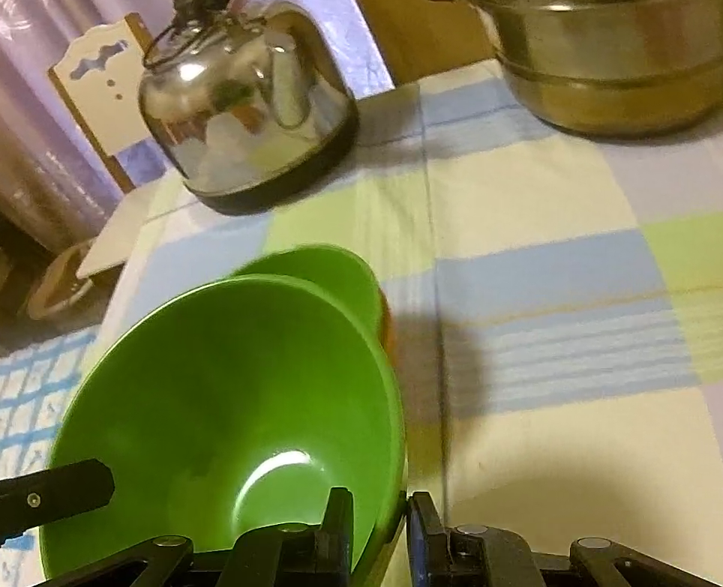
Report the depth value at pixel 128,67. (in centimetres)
145.7cm
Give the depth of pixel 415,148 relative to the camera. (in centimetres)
59.8cm
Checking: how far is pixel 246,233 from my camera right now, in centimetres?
61.0cm
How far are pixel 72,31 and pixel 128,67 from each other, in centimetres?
24.6cm
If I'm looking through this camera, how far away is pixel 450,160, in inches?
21.8in
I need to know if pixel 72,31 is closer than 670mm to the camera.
no
